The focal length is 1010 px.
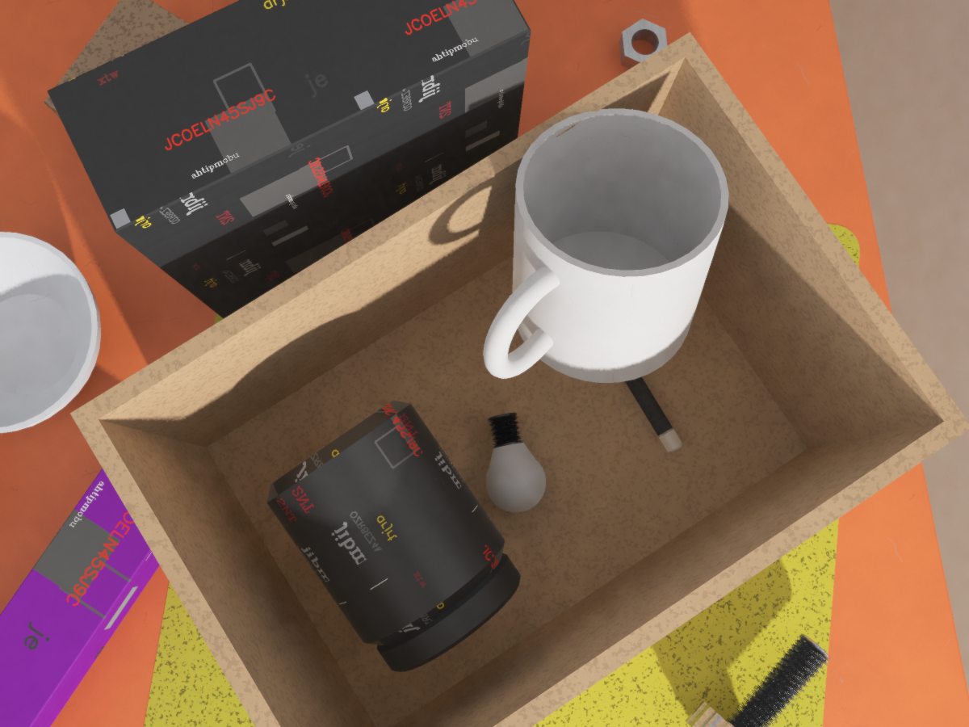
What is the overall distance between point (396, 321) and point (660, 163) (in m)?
0.18

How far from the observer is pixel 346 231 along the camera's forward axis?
50.3cm

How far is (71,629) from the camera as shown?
1.705 ft

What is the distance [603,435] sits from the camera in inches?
22.52

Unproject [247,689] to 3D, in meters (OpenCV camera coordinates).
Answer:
(-0.091, 0.125, 0.388)

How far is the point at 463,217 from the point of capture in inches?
17.80

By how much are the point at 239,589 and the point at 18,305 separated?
24.2 centimetres

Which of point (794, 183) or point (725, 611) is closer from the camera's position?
point (794, 183)

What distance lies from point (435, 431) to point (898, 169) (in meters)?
0.84

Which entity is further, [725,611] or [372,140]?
[725,611]

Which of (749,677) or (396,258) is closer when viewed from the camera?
(396,258)

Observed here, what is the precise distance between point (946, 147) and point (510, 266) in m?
0.69

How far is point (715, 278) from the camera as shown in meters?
0.55

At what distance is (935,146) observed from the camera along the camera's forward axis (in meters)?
1.09

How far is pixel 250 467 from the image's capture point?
22.31 inches

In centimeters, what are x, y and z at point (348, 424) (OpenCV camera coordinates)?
(-7.7, 3.4, 57.1)

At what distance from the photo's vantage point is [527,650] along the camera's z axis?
1.666ft
